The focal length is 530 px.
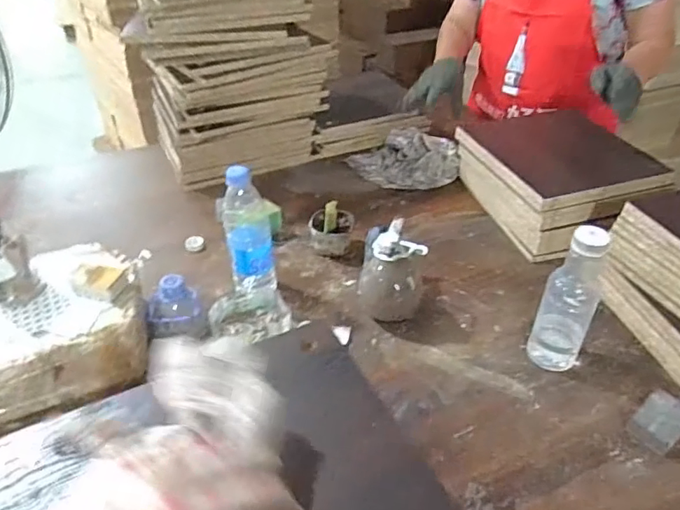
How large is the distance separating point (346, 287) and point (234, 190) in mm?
241

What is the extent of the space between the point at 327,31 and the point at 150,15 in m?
1.44

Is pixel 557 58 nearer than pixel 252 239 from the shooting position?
No

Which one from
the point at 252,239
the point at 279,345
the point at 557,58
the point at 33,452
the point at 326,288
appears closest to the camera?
the point at 33,452

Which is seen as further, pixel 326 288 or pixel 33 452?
pixel 326 288

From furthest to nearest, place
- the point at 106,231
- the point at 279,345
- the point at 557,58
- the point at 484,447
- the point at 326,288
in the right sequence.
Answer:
the point at 557,58
the point at 106,231
the point at 326,288
the point at 484,447
the point at 279,345

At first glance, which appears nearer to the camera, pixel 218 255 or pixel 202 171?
pixel 218 255

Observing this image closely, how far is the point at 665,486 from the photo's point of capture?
1.918ft

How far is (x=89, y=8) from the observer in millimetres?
2103

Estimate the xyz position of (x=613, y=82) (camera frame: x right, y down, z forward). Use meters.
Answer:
(0.489, -0.308, 0.940)

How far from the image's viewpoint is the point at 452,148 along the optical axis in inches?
43.43

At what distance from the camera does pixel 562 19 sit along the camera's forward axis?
1.12m

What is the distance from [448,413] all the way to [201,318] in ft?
1.17

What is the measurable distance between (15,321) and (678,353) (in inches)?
33.31

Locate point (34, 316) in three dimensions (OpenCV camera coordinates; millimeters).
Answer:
(-376, 76, 658)

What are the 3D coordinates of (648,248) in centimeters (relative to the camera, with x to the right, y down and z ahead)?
(43.3, -0.9, 73.9)

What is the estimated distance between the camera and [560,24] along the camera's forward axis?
3.687 ft

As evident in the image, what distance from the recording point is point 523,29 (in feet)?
3.82

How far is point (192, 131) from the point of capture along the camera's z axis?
99.0cm

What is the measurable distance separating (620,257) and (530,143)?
14.31 inches

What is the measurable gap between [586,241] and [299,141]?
2.205 feet

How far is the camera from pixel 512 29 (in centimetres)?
118.9

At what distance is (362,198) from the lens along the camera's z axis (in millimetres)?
1058
